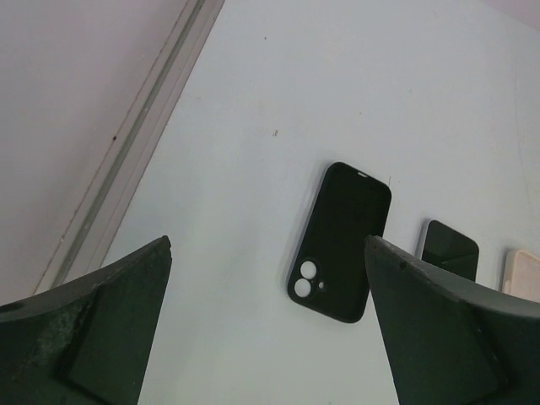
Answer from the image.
> State the lateral offset of the phone case @ (x=521, y=267) with respect to the gripper tips. In mm, please. Just the number. Count left as positive.
-291
> Need depth of the phone case @ (x=521, y=267) from the camera. In mm, please. Just the number.
378
